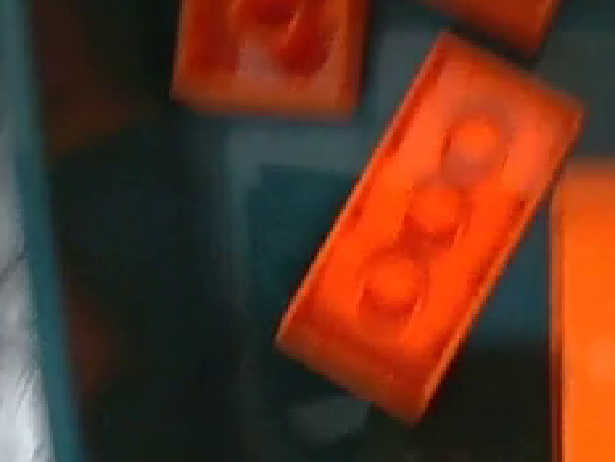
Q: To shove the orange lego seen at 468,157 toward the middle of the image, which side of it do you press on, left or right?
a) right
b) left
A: a
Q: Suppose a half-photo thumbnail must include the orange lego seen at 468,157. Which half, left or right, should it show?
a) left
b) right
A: b
